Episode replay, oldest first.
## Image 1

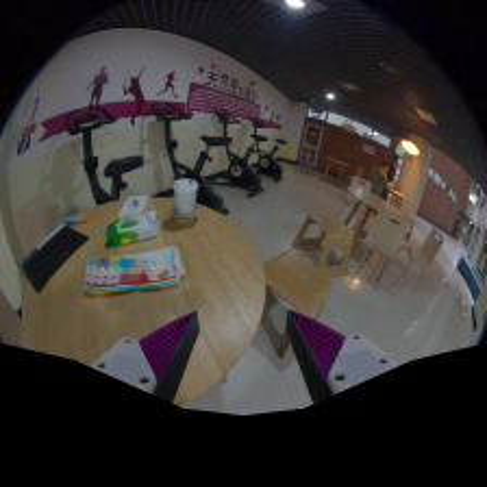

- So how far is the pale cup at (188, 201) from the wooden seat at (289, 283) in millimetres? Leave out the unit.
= 702
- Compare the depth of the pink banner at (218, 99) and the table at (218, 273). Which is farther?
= pink banner
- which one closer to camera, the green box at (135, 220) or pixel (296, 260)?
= green box at (135, 220)
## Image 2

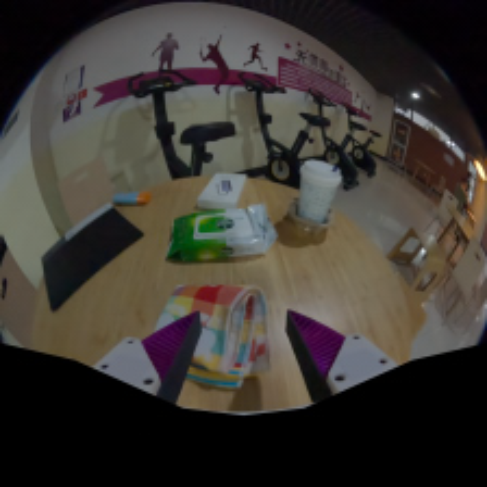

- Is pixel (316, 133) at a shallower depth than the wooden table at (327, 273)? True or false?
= false
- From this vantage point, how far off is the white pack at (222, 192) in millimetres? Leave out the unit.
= 508
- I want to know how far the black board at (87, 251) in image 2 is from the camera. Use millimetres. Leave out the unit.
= 353
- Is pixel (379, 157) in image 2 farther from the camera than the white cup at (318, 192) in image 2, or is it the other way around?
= pixel (379, 157) in image 2
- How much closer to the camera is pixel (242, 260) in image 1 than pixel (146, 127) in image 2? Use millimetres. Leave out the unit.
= 815
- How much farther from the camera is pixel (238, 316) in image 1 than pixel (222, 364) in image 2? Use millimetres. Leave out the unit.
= 221
